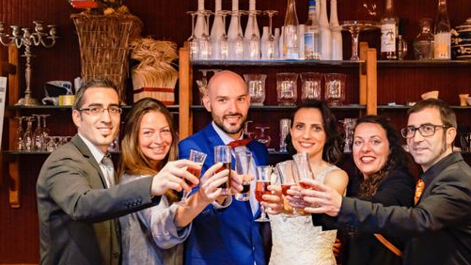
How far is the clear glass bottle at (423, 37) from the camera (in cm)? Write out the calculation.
Opposite edges: (423, 18), (423, 60)
True size: about 29.7 cm
Apparent size = 60 - 18 = 42 px
Focal length: about 680 px
Depth = focal length * true size / apparent size = 680 * 29.7 / 42 = 480.9 cm
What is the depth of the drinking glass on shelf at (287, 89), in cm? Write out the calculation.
Opposite edges: (287, 72), (287, 105)
True size: about 22.4 cm
Apparent size = 105 - 72 = 33 px
Depth = focal length * true size / apparent size = 680 * 22.4 / 33 = 461.6 cm
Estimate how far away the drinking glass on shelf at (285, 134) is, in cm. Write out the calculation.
Opposite edges: (285, 118), (281, 151)
True size: about 22.4 cm
Apparent size = sqrt((285 - 281)^2 + (151 - 118)^2) = 33 px
Depth = focal length * true size / apparent size = 680 * 22.4 / 33 = 461.6 cm
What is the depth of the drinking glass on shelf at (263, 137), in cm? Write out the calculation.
Opposite edges: (266, 126), (266, 147)
True size: about 14.4 cm
Apparent size = 147 - 126 = 21 px
Depth = focal length * true size / apparent size = 680 * 14.4 / 21 = 466.3 cm
